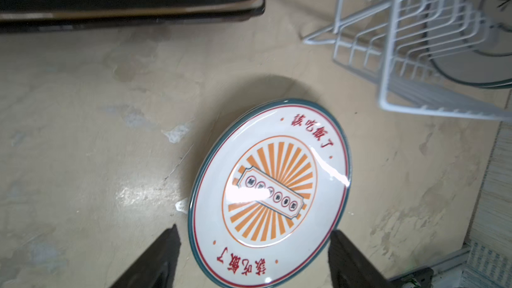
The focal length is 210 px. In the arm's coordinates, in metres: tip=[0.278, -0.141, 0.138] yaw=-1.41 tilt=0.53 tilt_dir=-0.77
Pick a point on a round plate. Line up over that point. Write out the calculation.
Round plate: pixel (272, 186)
Where the gripper would land: (204, 172)
Offset right in the image: about 0.078 m
Offset up in the image: about -0.037 m
Image right, in the arm's axes = (cos(yaw), sin(yaw)) = (cos(-1.41), sin(-1.41)) = (0.160, -0.987)
Image up, in the arm's axes = (-sin(yaw), cos(yaw)) = (0.987, 0.160)
Move = offset right * image right + offset up * image up = 0.078 * (0.160, -0.987) + (-0.037) * (0.987, 0.160) = (-0.024, -0.083) m
New position = tip + move = (0.278, -0.141) + (-0.024, -0.083) = (0.254, -0.224) m
Length of the move = sqrt((-0.024)^2 + (-0.083)^2) = 0.086 m
Lined up already (within 0.02 m)? 0.086 >= 0.02, so no
